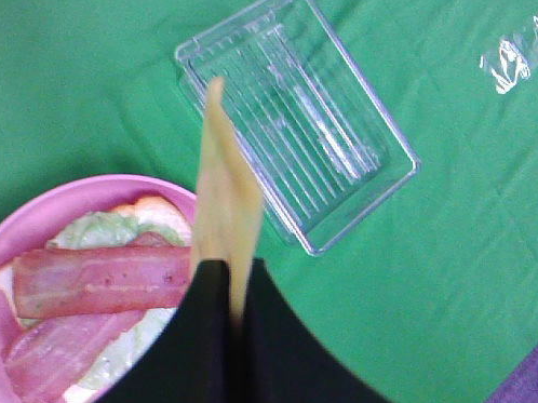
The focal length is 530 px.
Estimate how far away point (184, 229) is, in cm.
39.4
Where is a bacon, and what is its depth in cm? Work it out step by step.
Position in the image: (107, 280)
Opposite edges: (99, 248), (102, 312)
Apparent size = √((102 - 99)² + (312 - 248)²) = 64 px
Real size ≈ 4.2 cm
Distance from the camera = focal length · real size / apparent size = 530 · 4.2 / 64 = 34.8 cm
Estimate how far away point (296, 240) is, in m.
0.452
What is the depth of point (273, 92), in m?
0.472
